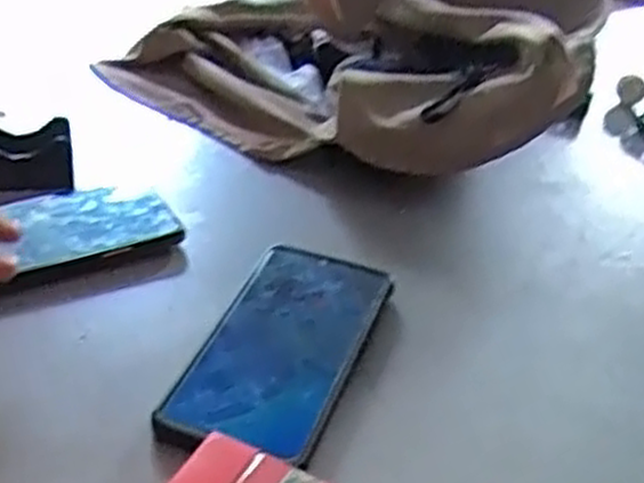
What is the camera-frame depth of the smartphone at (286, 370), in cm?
47.2
